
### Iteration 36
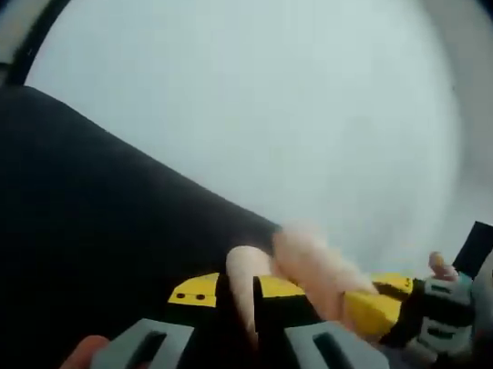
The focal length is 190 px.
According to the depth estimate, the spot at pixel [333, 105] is 0.45 metres from the camera.
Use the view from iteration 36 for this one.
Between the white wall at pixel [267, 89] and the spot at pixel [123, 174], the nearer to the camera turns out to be the spot at pixel [123, 174].
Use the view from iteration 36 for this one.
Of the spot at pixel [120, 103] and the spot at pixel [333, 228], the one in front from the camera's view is the spot at pixel [120, 103].

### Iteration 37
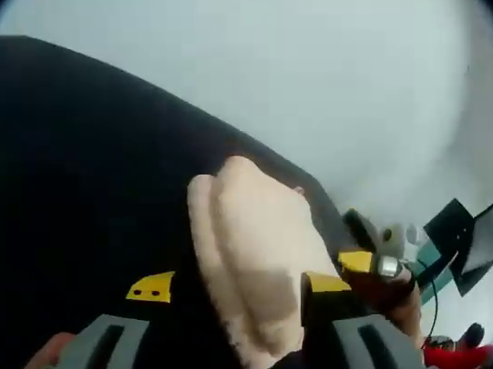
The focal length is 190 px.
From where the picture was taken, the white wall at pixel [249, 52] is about 0.32 metres away.
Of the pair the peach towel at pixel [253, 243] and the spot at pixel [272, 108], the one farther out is the spot at pixel [272, 108].
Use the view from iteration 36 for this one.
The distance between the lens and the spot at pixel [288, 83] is 0.40 metres.
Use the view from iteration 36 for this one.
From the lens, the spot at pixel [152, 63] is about 0.30 metres away.

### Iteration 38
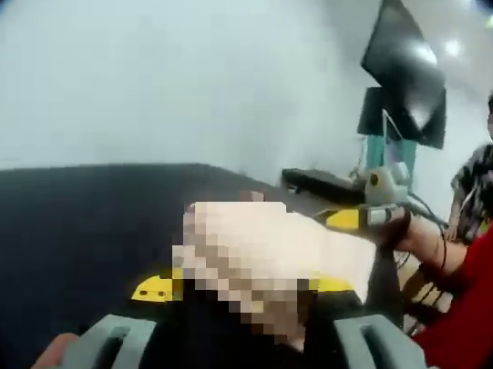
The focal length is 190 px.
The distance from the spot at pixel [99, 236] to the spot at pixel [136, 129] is 0.44 metres.
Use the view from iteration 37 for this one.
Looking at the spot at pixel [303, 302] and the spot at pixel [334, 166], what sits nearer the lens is the spot at pixel [303, 302].
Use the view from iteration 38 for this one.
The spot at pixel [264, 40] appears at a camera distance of 0.75 metres.
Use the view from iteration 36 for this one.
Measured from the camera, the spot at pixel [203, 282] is 0.10 metres away.
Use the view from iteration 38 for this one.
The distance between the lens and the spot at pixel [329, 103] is 1.60 metres.
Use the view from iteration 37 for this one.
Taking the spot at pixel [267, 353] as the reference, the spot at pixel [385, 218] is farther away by 1.67 metres.
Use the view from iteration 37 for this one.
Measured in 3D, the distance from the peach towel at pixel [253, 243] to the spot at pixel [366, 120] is 0.66 metres.
